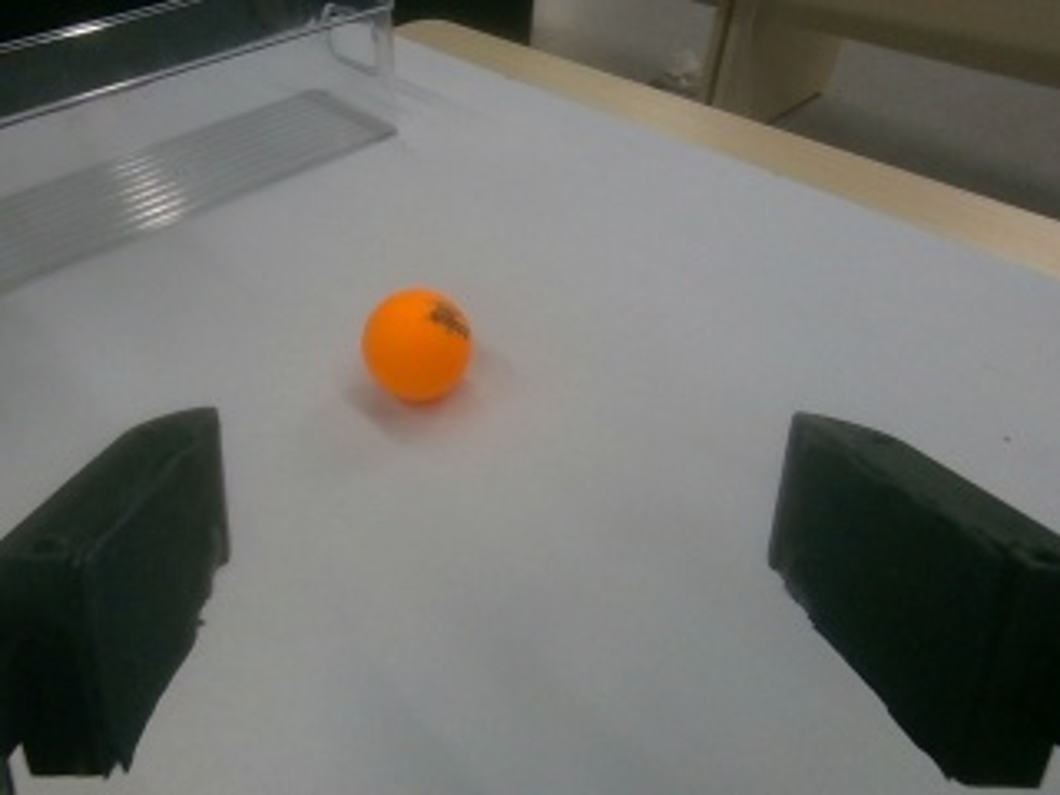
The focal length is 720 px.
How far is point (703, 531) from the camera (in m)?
0.228
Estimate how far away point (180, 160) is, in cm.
36.2
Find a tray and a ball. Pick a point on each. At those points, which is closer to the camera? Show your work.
Tray: at (130, 150), depth ≈ 34.2 cm
Ball: at (419, 346), depth ≈ 24.6 cm
Comparison: 24.6 < 34.2
Closer: ball
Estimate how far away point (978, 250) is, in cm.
32.9
